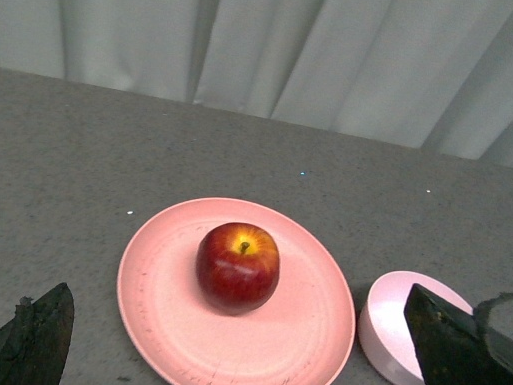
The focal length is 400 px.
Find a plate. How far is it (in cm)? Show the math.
Position in the image: (266, 359)
Opposite edges: (125, 250), (346, 360)
Apparent span = sqrt((346 - 125)**2 + (360 - 250)**2) = 247 px
Physical span ~ 22.2 cm
Depth = focal length * physical span / apparent span = 400 * 22.2 / 247 = 36.0 cm
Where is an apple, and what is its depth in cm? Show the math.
Position in the image: (237, 254)
Opposite edges: (237, 222), (237, 314)
Apparent span = 314 - 222 = 92 px
Physical span ~ 8.2 cm
Depth = focal length * physical span / apparent span = 400 * 8.2 / 92 = 35.7 cm
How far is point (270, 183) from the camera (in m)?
0.536
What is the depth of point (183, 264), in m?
0.408
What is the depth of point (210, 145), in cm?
56.4
